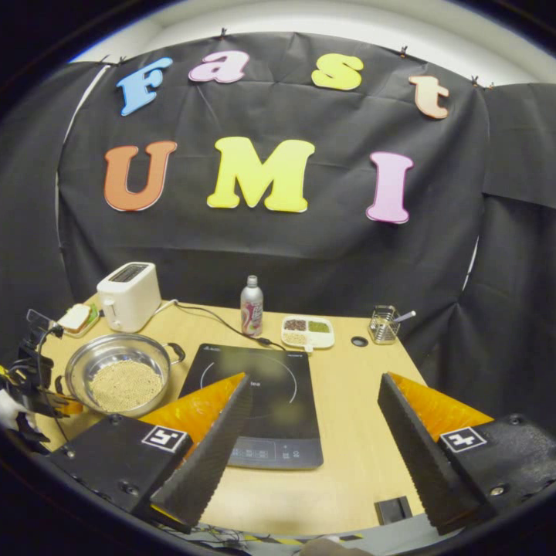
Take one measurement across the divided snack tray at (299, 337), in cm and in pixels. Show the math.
Actual span ≈ 16.4 cm
Edges: (280, 330), (334, 337)
Span in the image = √((334 - 280)² + (337 - 330)²) = 54 px
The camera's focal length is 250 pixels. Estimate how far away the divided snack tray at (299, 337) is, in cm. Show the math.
Depth = focal length × actual span / span in the image = 250 × 16.4 / 54 = 75.9 cm
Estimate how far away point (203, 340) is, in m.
0.666
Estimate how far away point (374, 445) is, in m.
0.384
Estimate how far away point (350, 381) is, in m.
0.569
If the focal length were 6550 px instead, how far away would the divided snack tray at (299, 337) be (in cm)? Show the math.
Depth = focal length × actual span / span in the image = 6550 × 16.4 / 54 = 1989.3 cm
